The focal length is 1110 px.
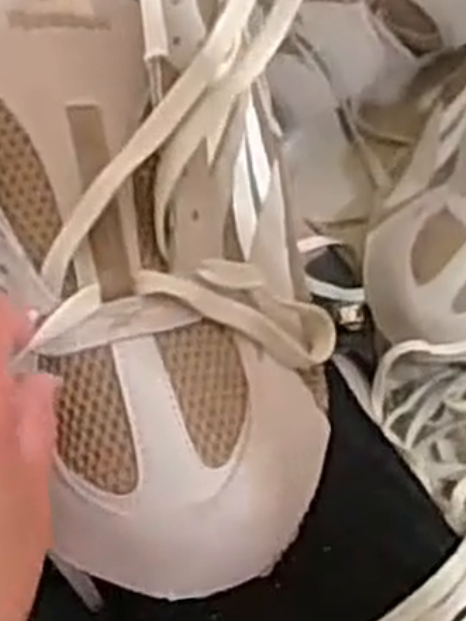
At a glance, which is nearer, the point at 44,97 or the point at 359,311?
the point at 44,97

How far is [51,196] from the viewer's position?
339 millimetres

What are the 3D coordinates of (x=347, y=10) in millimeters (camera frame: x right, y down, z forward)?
(66, -173, 682)

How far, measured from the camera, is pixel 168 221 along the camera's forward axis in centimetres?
34.8

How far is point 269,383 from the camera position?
35.5cm

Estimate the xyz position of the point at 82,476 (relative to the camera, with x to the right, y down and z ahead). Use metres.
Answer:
(-0.046, 0.050, 0.331)

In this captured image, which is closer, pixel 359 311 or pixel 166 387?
pixel 166 387

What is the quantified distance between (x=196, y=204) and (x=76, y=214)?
3.9 centimetres

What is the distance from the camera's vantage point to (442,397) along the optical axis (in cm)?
72.9

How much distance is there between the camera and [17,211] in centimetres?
33.8

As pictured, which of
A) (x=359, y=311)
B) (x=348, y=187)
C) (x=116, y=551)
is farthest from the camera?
(x=348, y=187)

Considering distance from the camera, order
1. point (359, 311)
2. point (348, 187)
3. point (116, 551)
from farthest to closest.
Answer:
point (348, 187) > point (359, 311) > point (116, 551)

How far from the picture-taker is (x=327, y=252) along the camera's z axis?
0.720 m

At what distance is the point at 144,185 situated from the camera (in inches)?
13.79

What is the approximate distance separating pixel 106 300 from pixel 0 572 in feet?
0.338

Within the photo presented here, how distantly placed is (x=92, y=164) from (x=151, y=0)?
0.051 meters

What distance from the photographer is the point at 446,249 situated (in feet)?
2.266

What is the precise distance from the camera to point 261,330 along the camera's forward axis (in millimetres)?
360

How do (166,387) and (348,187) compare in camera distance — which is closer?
(166,387)

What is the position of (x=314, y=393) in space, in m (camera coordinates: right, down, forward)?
(0.027, 0.028, 0.373)

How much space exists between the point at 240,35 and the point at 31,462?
0.163 metres

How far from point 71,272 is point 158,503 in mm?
75

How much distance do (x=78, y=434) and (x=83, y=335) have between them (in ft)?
0.098
